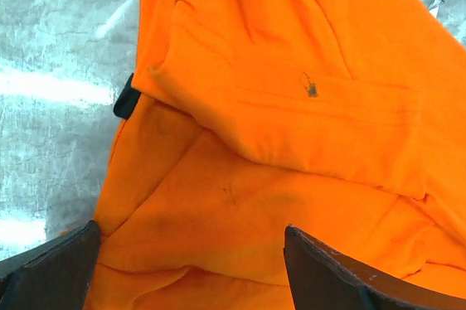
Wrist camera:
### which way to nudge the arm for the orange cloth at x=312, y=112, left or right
Right

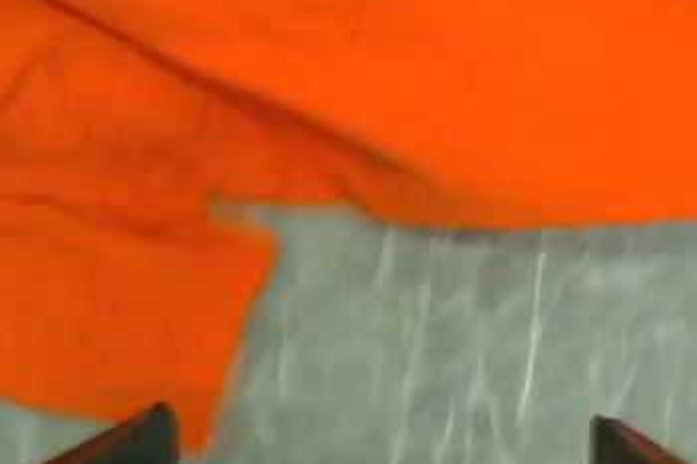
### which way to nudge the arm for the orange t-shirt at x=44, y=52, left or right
Left

